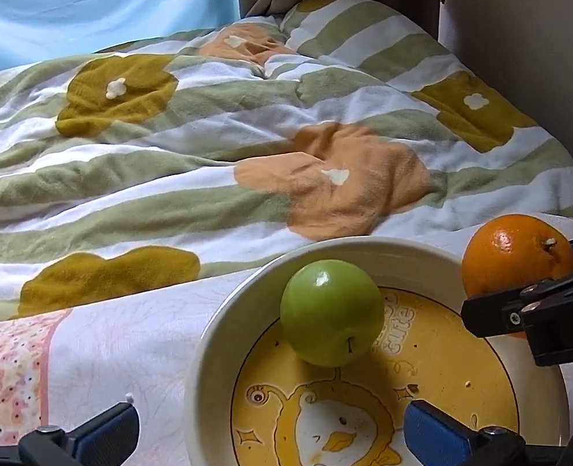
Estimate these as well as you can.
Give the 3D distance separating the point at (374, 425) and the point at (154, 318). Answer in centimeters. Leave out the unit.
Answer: 15.1
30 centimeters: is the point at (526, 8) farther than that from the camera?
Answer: yes
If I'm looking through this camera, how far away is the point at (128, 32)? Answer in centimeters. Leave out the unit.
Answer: 117.7
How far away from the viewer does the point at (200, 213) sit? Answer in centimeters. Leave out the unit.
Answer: 56.1
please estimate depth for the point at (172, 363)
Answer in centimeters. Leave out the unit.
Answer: 23.7
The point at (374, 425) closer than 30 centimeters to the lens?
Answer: yes
